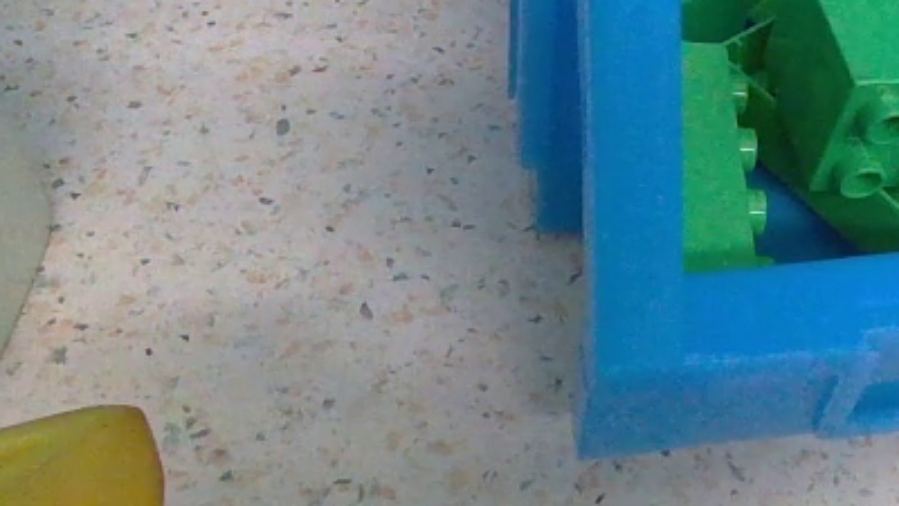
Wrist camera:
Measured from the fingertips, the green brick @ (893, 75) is 96 millimeters away.
